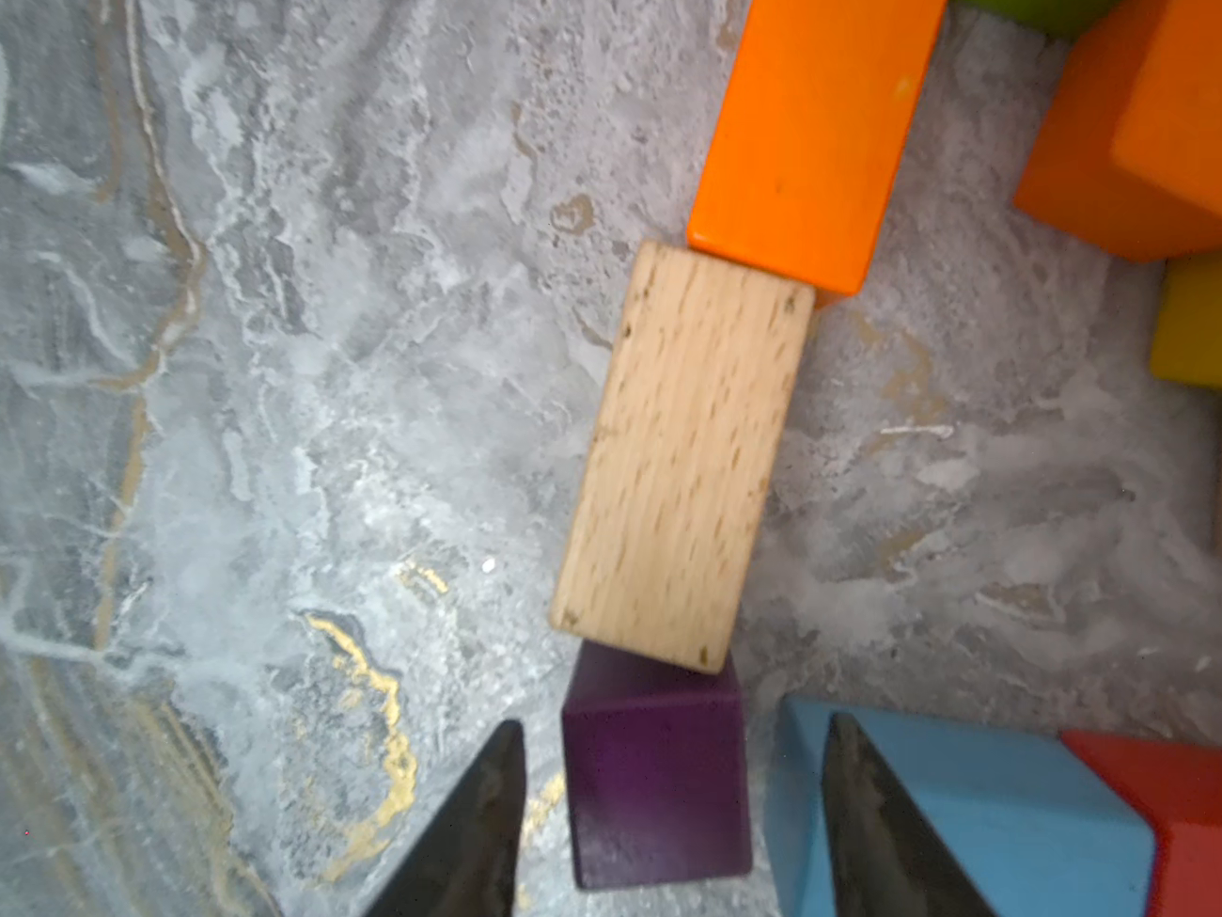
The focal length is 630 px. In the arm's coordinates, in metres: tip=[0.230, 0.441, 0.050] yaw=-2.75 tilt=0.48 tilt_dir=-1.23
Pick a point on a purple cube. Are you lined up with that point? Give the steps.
Purple cube: pixel (651, 719)
Where the gripper would land: (684, 748)
Offset right in the picture ≈ -0.005 m
Offset up in the picture ≈ 0.004 m
Picture right, in the arm's axes = (cos(yaw), sin(yaw)) = (cos(-2.75), sin(-2.75)) = (-0.924, -0.382)
Picture up, in the arm's axes = (-sin(yaw), cos(yaw)) = (0.382, -0.924)
Move = offset right · picture right + offset up · picture up = -0.005 · (-0.924, -0.382) + 0.004 · (0.382, -0.924) = (0.006, -0.002) m
Goal = tip + move = (0.230, 0.441) + (0.006, -0.002) = (0.236, 0.439) m
Distance to move = √(0.006² + (-0.002)²) = 0.006 m
Lined up (within 0.02 m)? 0.006 < 0.02, so yes
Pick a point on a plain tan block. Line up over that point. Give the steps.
Plain tan block: pixel (708, 346)
Where the gripper would land: (684, 748)
Offset right in the picture ≈ 0.003 m
Offset up in the picture ≈ 0.058 m
Picture right, in the arm's axes = (cos(yaw), sin(yaw)) = (cos(-2.75), sin(-2.75)) = (-0.924, -0.382)
Picture up, in the arm's axes = (-sin(yaw), cos(yaw)) = (0.382, -0.924)
Move = offset right · picture right + offset up · picture up = 0.003 · (-0.924, -0.382) + 0.058 · (0.382, -0.924) = (0.019, -0.055) m
Goal = tip + move = (0.230, 0.441) + (0.019, -0.055) = (0.249, 0.386) m
Distance to move = √(0.019² + (-0.055)²) = 0.058 m
Lined up before moving (within 0.02 m)? 0.058 ≥ 0.02, so no
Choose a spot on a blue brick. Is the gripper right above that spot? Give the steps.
Blue brick: pixel (1052, 844)
Where the gripper would land: (684, 748)
Offset right in the picture ≈ 0.061 m
Offset up in the picture ≈ -0.018 m
Picture right, in the arm's axes = (cos(yaw), sin(yaw)) = (cos(-2.75), sin(-2.75)) = (-0.924, -0.382)
Picture up, in the arm's axes = (-sin(yaw), cos(yaw)) = (0.382, -0.924)
Move = offset right · picture right + offset up · picture up = 0.061 · (-0.924, -0.382) + (-0.018) · (0.382, -0.924) = (-0.063, -0.007) m
Goal = tip + move = (0.230, 0.441) + (-0.063, -0.007) = (0.167, 0.434) m
Distance to move = √((-0.063)² + (-0.007)²) = 0.063 m
Lined up (within 0.02 m)? 0.063 ≥ 0.02, so no
